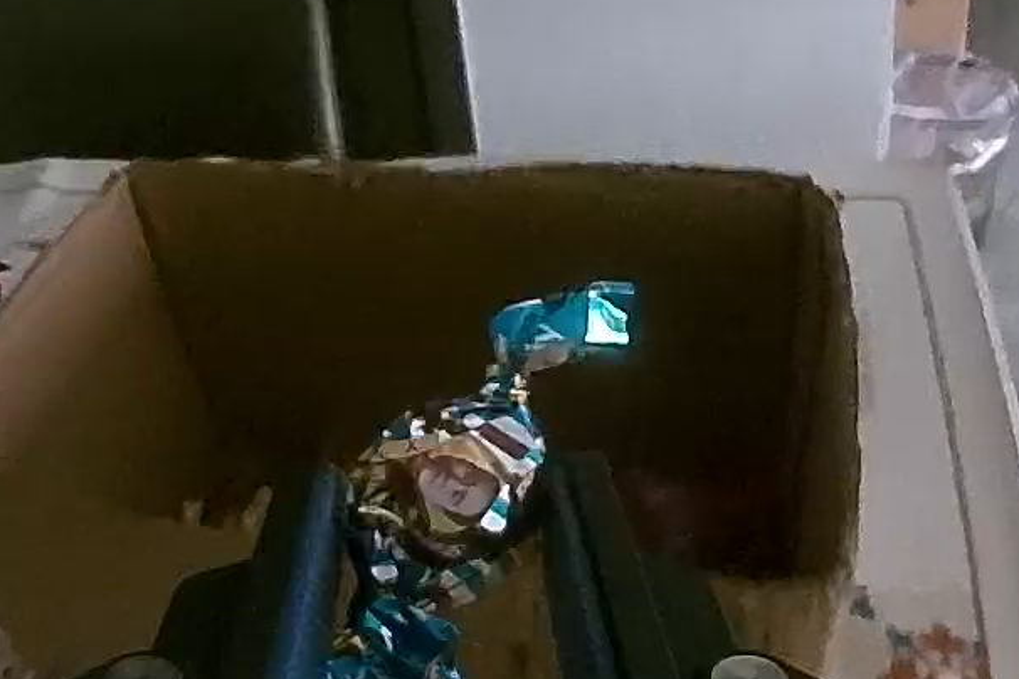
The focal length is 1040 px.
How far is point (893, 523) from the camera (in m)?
0.348
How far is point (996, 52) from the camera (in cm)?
216.8
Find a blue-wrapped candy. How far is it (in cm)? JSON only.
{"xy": [439, 491], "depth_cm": 11.2}
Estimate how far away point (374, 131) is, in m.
1.689
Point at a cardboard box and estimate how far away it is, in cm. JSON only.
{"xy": [224, 325], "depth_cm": 36.8}
